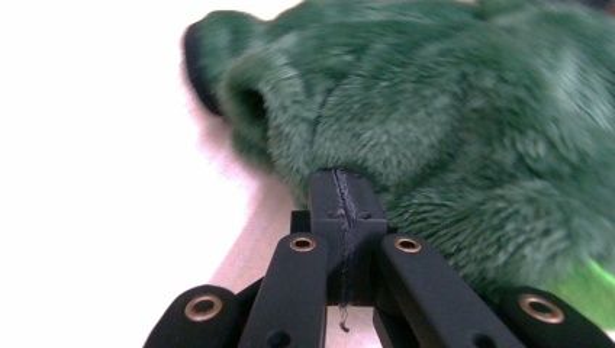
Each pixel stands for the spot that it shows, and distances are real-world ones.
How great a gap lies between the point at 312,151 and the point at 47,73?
0.142 m

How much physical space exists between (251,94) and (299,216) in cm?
4.7

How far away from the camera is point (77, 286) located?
0.113 metres

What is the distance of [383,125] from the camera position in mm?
91

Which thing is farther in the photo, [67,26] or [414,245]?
[67,26]

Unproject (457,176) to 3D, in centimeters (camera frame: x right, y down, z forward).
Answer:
(4.0, 0.1, 8.4)

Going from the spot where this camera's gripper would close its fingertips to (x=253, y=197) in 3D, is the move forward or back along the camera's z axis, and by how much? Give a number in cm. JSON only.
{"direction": "forward", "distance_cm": 2.0}

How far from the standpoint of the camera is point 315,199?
0.086 metres

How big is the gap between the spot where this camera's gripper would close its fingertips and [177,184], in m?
0.067

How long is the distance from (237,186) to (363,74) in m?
0.071

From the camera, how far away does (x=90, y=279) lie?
115 mm

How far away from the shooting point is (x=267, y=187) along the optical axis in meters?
0.136

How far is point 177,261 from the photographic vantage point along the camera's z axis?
0.120m

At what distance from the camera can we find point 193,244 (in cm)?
12.3

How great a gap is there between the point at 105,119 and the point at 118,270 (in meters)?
0.069

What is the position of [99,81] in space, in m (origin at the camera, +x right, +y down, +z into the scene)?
(-0.100, -0.044, 0.150)

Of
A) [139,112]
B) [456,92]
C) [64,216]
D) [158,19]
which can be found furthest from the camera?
[158,19]

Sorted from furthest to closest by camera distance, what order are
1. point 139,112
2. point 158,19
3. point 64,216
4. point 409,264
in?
1. point 158,19
2. point 139,112
3. point 64,216
4. point 409,264

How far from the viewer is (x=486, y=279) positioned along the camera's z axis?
0.072m

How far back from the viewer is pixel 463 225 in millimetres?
78

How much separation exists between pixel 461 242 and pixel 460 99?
0.038 meters

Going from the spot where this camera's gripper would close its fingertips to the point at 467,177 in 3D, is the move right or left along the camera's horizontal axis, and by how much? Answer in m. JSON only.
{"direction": "right", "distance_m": 0.033}

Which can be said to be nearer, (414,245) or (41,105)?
(414,245)

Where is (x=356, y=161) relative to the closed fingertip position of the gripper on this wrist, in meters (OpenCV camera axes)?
(0.005, -0.011, -0.019)

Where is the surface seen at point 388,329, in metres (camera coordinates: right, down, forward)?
(0.018, 0.035, 0.070)

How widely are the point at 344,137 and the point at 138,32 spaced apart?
0.453ft

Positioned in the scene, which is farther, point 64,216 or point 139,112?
point 139,112
